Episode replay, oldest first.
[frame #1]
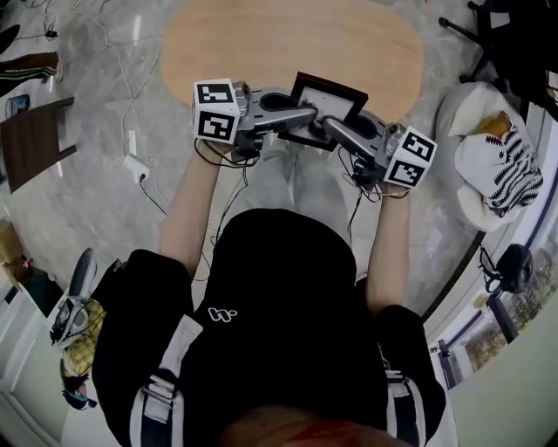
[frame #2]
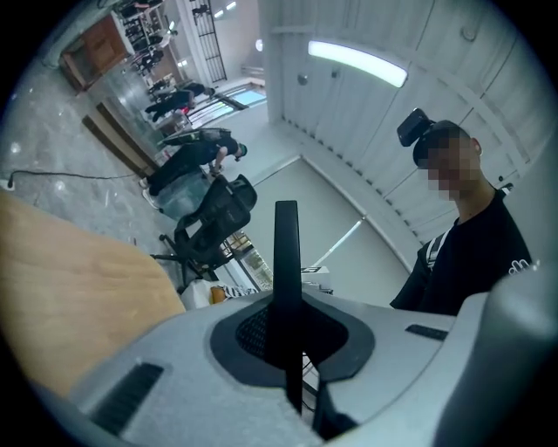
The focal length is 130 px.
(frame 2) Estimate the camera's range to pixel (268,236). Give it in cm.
207 centimeters
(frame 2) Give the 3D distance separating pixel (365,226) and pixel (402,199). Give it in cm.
75 centimeters
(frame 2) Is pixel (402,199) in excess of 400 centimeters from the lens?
no
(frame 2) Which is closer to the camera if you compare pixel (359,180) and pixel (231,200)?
pixel (231,200)
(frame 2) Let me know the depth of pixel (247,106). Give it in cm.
335 centimeters
